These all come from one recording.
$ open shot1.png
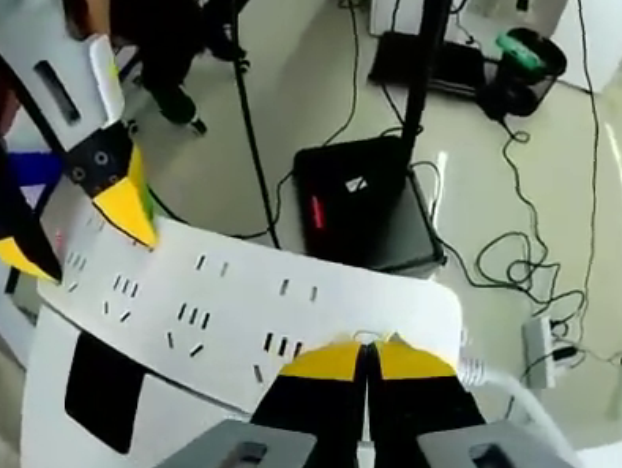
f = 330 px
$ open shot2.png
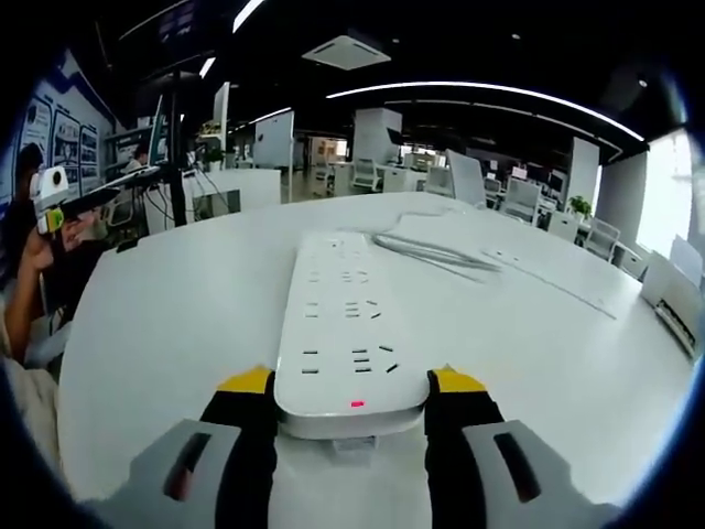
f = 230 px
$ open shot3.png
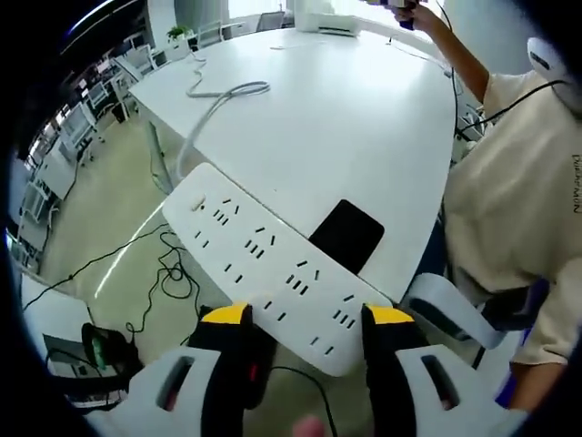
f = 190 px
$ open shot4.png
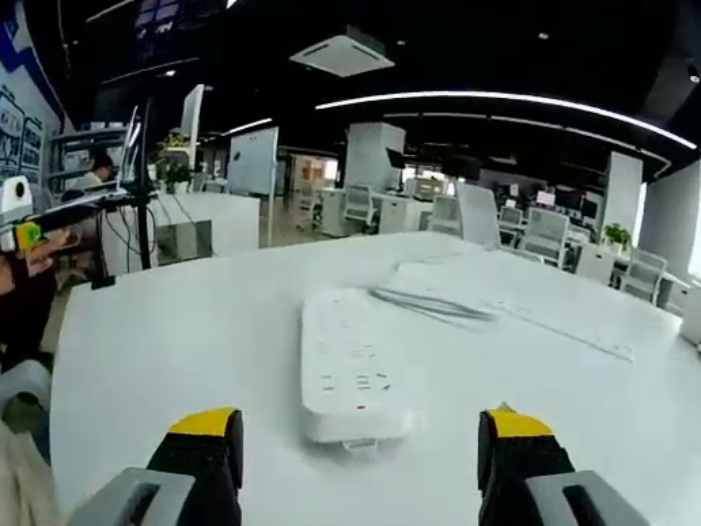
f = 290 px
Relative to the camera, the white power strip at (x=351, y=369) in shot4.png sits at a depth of 0.19 m.
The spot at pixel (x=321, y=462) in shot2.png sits 0.08 m from the camera.
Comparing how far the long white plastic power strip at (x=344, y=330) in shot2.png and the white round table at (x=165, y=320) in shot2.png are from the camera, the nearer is the long white plastic power strip.
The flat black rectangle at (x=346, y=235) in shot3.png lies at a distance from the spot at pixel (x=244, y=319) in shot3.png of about 0.11 m.
